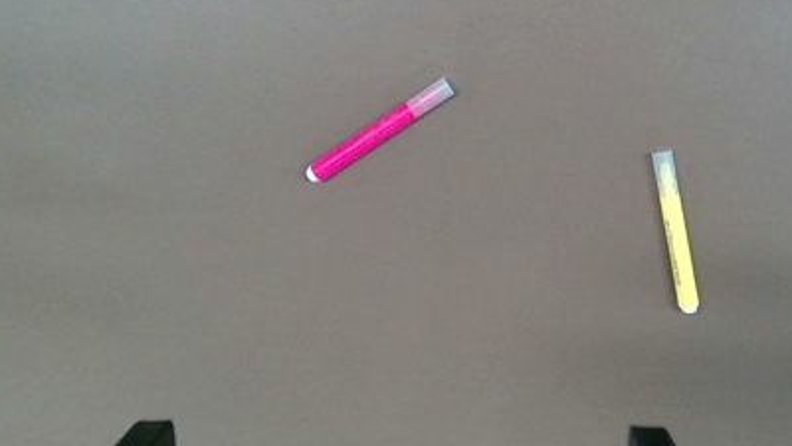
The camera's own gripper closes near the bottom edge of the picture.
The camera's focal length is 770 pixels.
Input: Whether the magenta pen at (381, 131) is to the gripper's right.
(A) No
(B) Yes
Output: (A)
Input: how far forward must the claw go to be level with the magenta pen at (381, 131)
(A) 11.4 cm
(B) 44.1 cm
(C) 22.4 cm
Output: (B)
